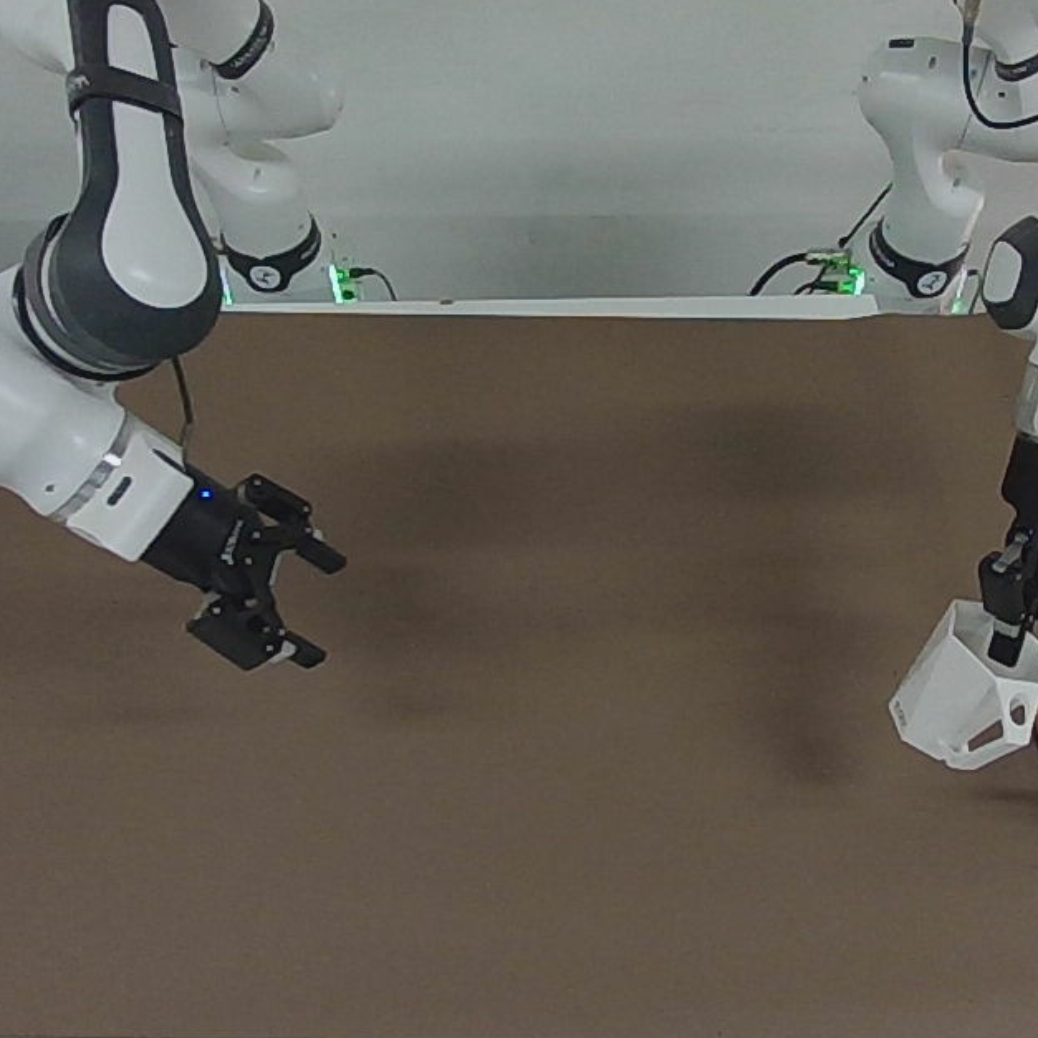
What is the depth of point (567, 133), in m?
1.739
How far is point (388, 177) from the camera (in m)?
1.802
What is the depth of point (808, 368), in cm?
120.5
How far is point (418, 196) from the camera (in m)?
1.833
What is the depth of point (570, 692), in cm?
95.4
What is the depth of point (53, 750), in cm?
91.1
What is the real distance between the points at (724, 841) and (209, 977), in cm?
43.1
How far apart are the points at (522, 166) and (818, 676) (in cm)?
116.1
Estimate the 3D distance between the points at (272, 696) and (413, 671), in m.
0.130
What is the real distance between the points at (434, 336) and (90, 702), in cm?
55.1
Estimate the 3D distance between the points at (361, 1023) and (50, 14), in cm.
74.1
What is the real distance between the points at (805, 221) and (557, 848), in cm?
140.6
